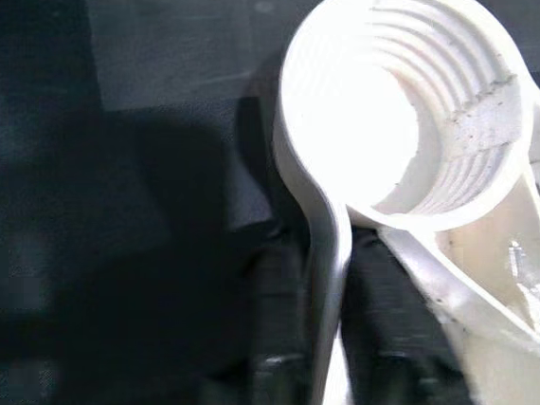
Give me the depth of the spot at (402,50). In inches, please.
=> Around 4 in.
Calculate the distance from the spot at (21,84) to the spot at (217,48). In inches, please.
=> About 2 in.
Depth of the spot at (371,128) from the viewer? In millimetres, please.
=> I'd estimate 120 mm.
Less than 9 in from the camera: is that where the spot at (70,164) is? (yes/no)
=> Yes.
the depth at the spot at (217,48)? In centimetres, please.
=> Close to 11 cm.
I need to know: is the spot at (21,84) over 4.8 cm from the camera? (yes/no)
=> Yes.
